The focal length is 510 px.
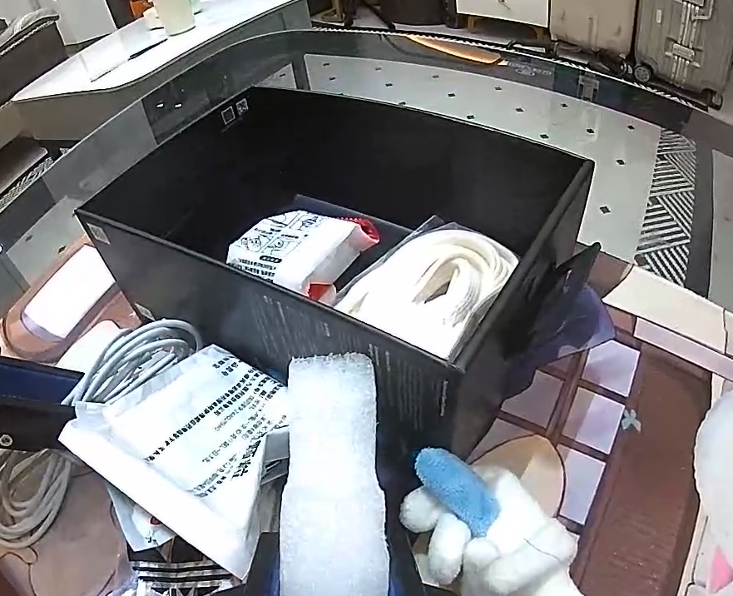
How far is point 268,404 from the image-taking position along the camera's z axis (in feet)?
0.551

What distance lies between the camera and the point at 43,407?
6.02 inches

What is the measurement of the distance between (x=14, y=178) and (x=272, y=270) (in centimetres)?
182.6

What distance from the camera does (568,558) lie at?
0.131 meters

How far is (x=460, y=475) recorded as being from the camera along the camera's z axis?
139 mm

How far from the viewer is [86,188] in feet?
1.403

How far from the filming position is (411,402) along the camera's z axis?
142 mm

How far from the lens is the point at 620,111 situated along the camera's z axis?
0.435 m

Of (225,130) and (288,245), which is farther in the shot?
(225,130)

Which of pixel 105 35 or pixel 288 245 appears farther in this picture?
pixel 105 35

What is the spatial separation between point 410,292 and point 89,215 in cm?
13.6

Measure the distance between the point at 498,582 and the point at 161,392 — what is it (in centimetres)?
12.5

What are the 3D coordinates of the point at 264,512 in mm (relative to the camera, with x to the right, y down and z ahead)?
(-29, 61, 136)

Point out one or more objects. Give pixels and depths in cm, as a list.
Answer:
- fluffy white plush toy [507, 556]: 12.6 cm
- white foam block [331, 538]: 9.7 cm

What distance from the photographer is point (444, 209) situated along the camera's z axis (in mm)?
242

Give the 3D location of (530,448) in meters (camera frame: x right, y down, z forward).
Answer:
(0.063, 0.054, 0.180)

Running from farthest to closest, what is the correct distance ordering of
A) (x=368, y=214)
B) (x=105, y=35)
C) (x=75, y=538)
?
(x=105, y=35) → (x=368, y=214) → (x=75, y=538)

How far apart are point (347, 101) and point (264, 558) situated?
0.659 feet
